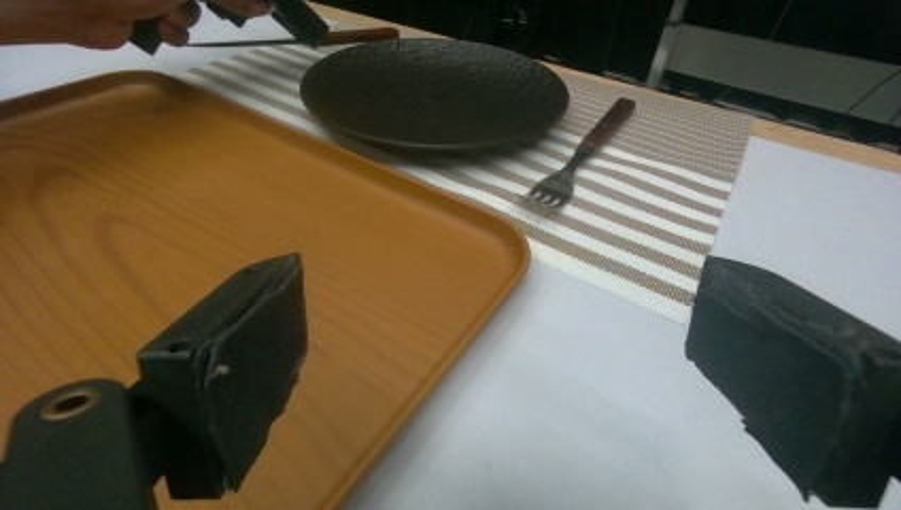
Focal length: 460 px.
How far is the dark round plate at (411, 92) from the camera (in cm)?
35.3
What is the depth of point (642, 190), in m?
0.305
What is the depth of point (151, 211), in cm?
26.3
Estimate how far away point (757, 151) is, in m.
0.353
